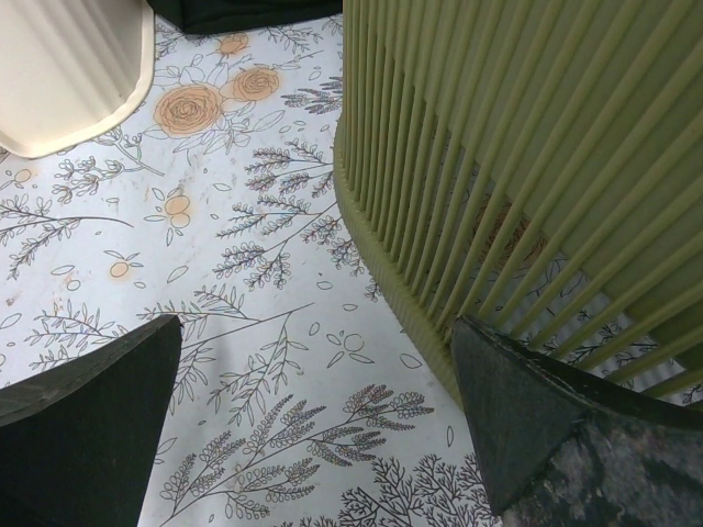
how far behind the spot at (610, 101), depth-wise, is the spot at (401, 48)? Roughly is fine. Reply in plain English.
=> By about 5 cm.
Could you estimate how far the spot at (366, 177) is from the camera? Roughly is fine. Reply in plain English.
=> The depth is 18 cm.
Say how much deeper the spot at (425, 99) sits than the spot at (602, 78). Roughly is fine. Reply in plain English.
=> Roughly 5 cm.
How far from the camera would you say the spot at (640, 475) is? Roughly is fine. Reply in plain English.
=> Estimated at 6 cm.
Give me the depth of the spot at (553, 323). Roughly is fine. Reply in plain English.
=> About 12 cm from the camera.
How far is it from the spot at (425, 99) over to the spot at (610, 101)? Roughly is fine. Reply in plain English.
=> They're about 6 cm apart.
